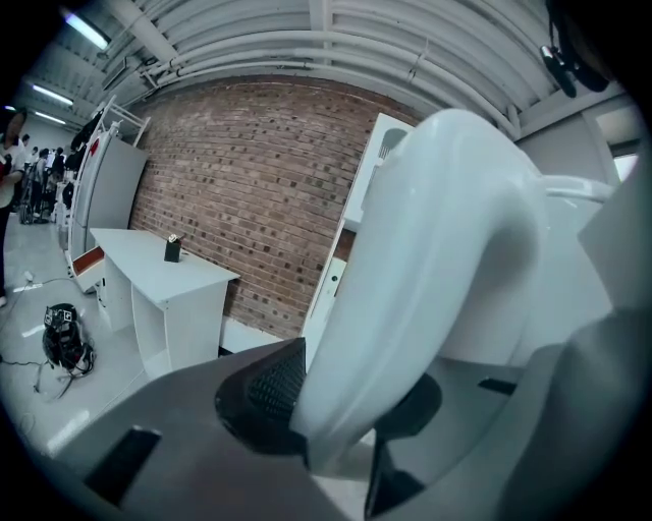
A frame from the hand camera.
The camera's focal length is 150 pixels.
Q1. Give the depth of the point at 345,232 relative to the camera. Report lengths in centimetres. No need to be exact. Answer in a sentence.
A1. The estimated depth of the point at 345,232 from the camera is 102 centimetres.

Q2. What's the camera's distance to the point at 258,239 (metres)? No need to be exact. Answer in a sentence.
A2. From the lens, the point at 258,239 is about 1.02 metres away.

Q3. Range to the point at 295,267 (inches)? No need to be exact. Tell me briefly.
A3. The point at 295,267 sits 41 inches from the camera.

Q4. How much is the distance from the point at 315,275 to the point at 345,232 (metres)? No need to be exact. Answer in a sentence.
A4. In the real scene, the point at 315,275 and the point at 345,232 are separated by 0.36 metres, point to point.

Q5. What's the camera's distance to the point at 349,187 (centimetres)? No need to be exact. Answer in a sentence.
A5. The point at 349,187 lies at roughly 100 centimetres from the camera.

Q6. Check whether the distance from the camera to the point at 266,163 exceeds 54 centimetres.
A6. yes

